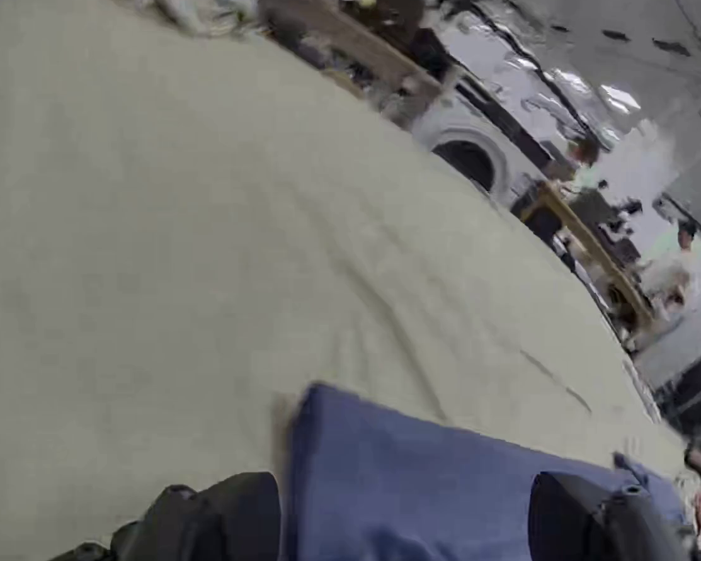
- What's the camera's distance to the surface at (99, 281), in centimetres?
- 14.9 centimetres
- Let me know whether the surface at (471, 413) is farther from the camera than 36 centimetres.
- no
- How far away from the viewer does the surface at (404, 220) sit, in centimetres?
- 42.7 centimetres
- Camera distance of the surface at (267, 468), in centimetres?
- 14.2 centimetres
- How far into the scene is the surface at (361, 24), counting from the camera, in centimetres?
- 112.8 centimetres
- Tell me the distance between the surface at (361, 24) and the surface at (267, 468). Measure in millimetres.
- 1428 millimetres
